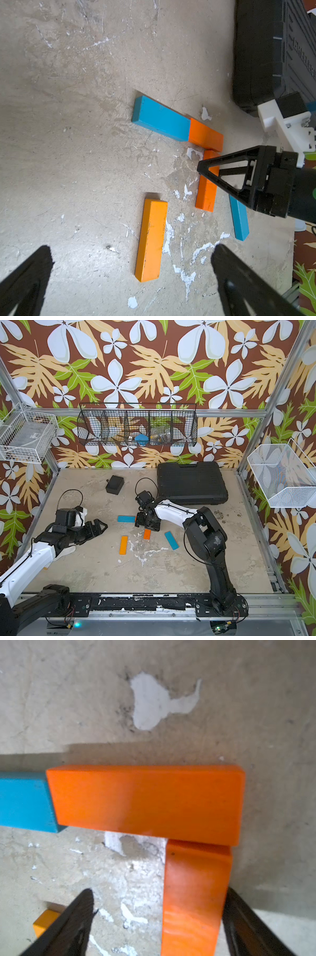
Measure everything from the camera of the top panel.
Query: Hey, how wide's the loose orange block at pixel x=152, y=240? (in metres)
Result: ~0.032 m
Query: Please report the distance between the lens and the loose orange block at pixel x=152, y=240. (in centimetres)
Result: ~21.2 cm
